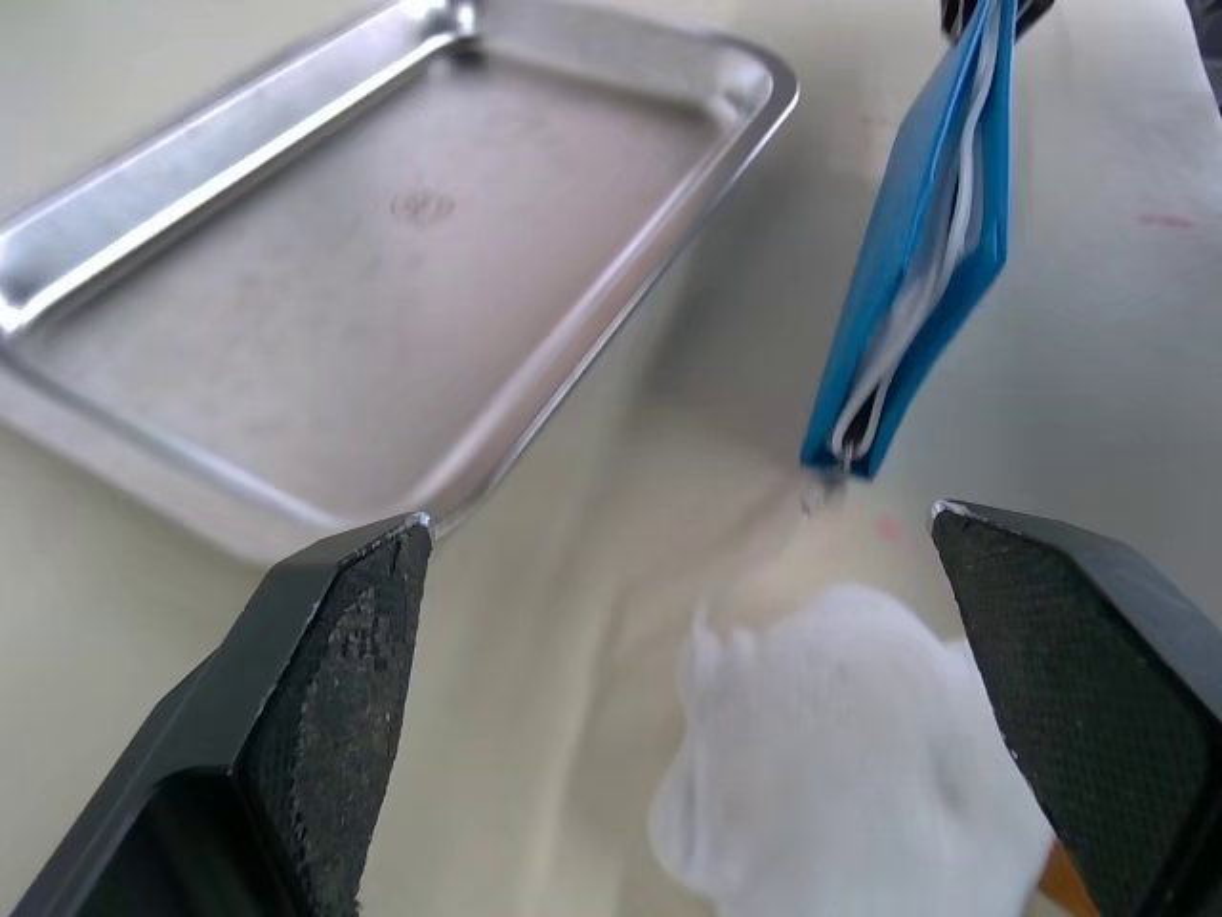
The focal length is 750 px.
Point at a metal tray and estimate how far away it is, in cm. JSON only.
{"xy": [302, 319], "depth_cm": 26.1}
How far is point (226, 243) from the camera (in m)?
0.284
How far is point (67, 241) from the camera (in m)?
0.259
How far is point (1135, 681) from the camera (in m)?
0.064
